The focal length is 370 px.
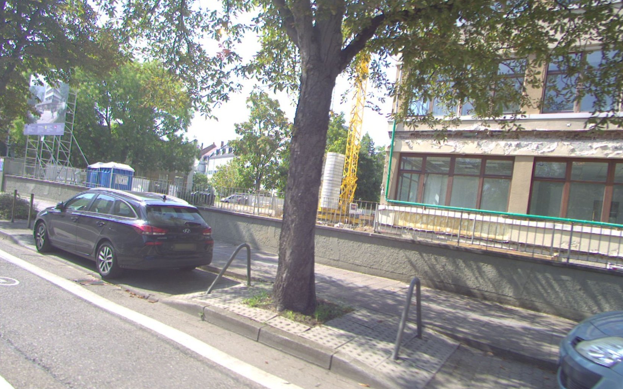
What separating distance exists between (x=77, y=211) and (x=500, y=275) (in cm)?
845

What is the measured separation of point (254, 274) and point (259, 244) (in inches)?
133

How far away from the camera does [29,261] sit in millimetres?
7112

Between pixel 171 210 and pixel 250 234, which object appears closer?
pixel 171 210

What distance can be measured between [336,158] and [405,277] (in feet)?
88.9

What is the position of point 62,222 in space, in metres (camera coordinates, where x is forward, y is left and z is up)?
(7.44, 4.88, -0.53)

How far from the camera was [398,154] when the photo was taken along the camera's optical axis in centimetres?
1857

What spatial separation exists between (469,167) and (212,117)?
1458 centimetres

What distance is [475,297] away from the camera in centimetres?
761

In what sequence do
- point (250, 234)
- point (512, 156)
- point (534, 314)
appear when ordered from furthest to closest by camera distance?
point (512, 156)
point (250, 234)
point (534, 314)

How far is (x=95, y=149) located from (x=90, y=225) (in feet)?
119

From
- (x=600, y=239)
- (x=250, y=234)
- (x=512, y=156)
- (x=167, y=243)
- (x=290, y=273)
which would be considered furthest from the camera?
(x=512, y=156)

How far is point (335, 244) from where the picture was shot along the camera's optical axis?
958cm

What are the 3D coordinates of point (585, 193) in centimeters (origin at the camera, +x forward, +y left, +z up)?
(1936, -1440, 4)

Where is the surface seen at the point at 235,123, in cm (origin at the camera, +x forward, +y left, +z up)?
(4643, 927, 827)

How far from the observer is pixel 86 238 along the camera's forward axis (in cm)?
679

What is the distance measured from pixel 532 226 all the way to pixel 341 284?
11.0 m

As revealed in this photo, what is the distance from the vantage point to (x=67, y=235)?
7.32m

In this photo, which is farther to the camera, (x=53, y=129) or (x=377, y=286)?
(x=53, y=129)

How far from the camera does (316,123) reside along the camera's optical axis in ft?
16.4

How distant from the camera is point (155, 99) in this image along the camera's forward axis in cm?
816

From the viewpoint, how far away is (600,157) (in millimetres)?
13922

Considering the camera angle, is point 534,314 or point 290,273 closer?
point 290,273
